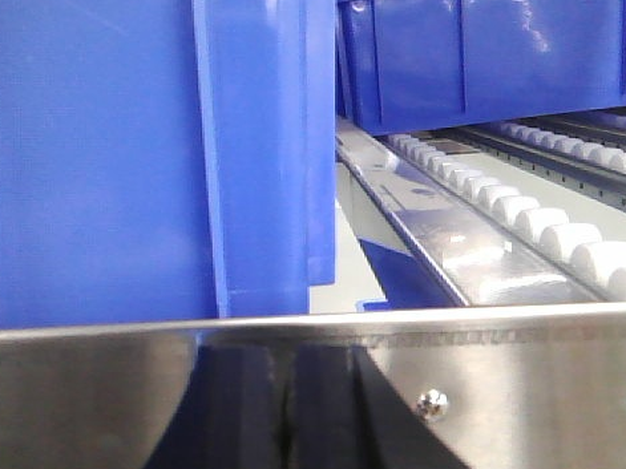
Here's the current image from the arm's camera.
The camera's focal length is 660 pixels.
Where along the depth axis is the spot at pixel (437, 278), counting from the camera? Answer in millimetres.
It's roughly 230 mm from the lens.

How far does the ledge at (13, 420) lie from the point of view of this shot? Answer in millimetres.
The depth is 191 mm.

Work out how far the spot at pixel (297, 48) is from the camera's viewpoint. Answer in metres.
0.180 m or so.

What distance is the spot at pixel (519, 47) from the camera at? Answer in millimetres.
The spot at pixel (519, 47) sits about 782 mm away.

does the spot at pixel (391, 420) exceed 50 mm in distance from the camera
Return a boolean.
True

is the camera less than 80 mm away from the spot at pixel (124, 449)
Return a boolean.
False

